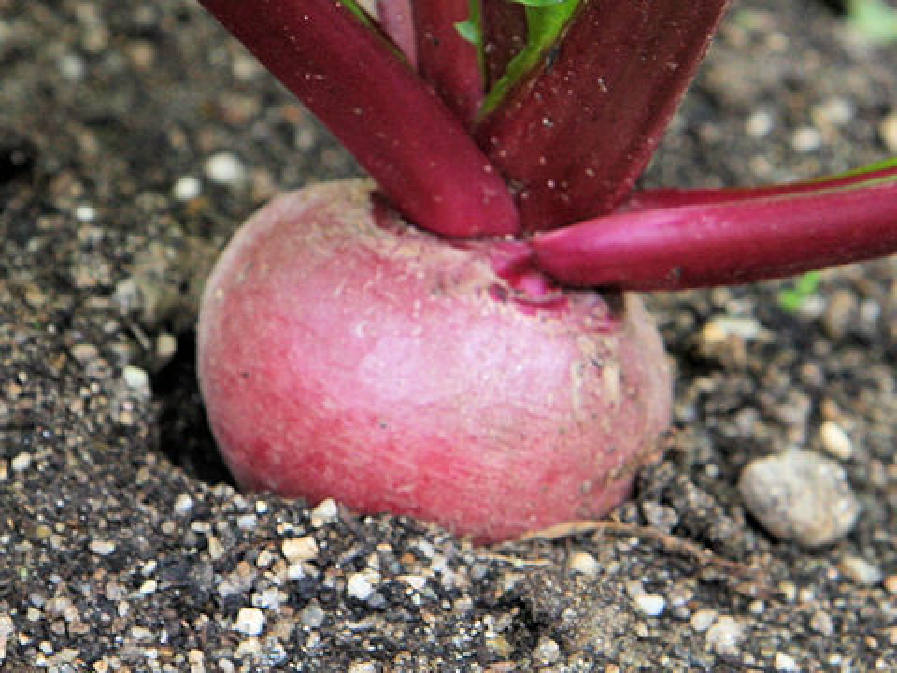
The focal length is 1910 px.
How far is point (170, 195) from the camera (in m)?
0.279
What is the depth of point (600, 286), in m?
0.232
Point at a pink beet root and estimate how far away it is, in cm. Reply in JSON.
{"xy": [423, 372], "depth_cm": 22.2}
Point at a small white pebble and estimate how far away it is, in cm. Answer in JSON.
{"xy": [800, 496], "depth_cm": 24.6}
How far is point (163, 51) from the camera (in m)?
0.308
